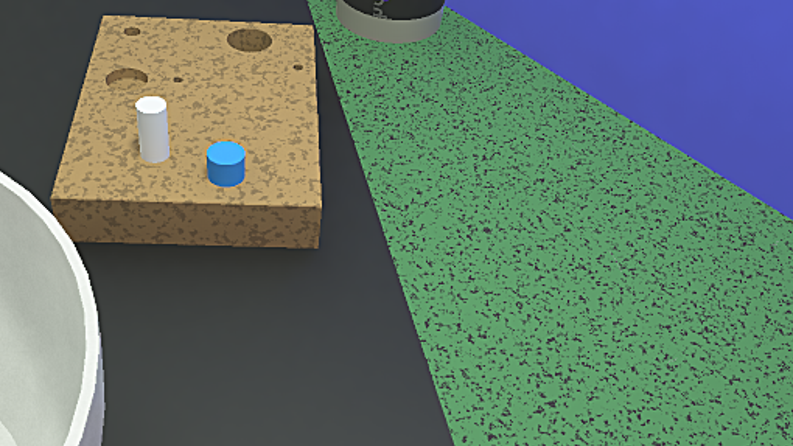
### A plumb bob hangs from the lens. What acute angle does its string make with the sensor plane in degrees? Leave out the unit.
41

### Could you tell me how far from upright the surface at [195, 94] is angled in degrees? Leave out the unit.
90

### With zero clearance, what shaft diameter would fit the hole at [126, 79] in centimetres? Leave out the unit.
2

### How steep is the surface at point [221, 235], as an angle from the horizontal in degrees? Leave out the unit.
90

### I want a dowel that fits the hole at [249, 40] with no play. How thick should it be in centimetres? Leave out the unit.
2

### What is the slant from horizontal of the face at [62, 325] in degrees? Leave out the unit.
78

